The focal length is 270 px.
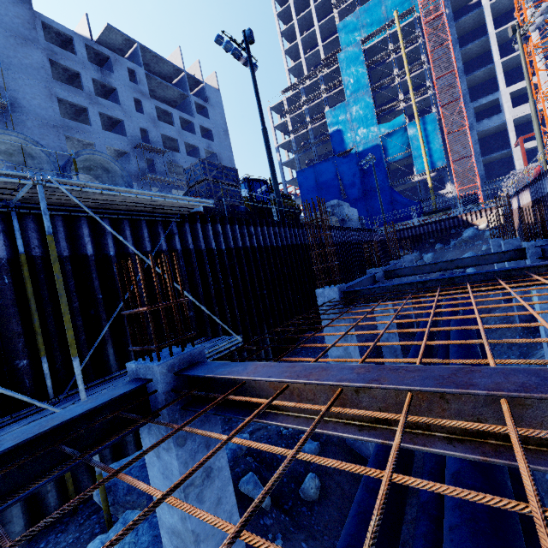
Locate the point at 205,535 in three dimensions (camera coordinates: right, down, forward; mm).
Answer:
(-708, 2685, 2812)

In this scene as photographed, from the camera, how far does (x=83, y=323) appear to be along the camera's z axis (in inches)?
241

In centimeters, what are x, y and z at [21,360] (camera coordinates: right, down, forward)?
(-476, 162, 517)

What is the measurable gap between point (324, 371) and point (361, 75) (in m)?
56.5

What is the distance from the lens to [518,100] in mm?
39719

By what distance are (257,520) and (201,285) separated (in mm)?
6256

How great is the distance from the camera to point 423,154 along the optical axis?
41.4 metres

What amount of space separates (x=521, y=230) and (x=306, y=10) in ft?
199

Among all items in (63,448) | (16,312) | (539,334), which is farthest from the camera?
(539,334)

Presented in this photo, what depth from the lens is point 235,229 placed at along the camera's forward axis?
431 inches

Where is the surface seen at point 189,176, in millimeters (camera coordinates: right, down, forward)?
(-3626, -4179, 11781)

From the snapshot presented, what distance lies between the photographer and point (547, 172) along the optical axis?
48.7 feet

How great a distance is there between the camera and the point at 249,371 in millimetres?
2410

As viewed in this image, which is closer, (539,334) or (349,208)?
(539,334)

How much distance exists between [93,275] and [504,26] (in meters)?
57.3

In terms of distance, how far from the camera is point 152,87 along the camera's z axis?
41.0 metres

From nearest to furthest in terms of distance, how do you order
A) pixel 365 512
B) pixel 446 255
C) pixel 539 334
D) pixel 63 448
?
1. pixel 63 448
2. pixel 365 512
3. pixel 539 334
4. pixel 446 255

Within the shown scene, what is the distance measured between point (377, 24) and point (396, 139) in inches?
834

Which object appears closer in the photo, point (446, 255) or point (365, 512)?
point (365, 512)

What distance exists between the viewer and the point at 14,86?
83.4ft

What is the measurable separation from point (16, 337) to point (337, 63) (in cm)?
6521

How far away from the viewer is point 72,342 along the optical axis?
4488mm

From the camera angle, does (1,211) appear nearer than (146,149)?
Yes
